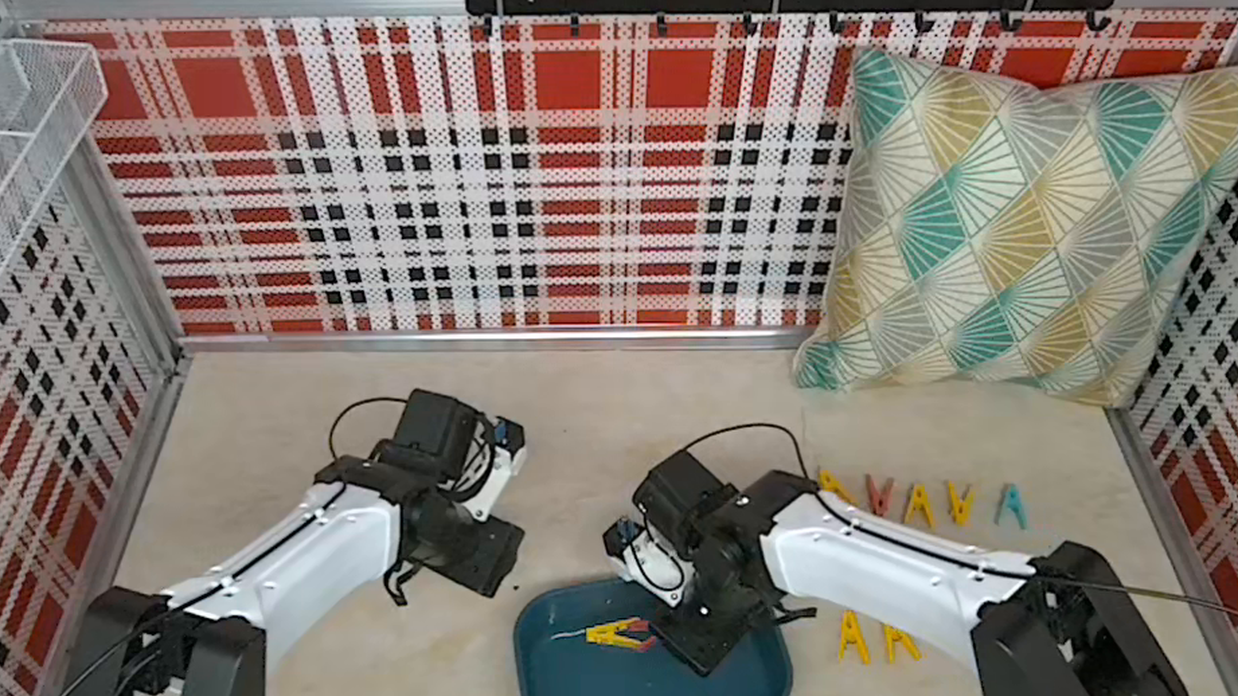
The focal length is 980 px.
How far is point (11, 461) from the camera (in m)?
0.959
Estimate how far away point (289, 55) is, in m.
0.985
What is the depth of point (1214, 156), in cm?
92.6
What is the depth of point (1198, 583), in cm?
107.1
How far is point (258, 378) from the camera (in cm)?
123.4
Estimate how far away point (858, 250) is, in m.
1.038
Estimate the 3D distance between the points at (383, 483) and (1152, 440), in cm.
95.5
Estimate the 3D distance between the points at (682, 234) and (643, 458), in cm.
28.0
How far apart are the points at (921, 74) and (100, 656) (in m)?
0.831
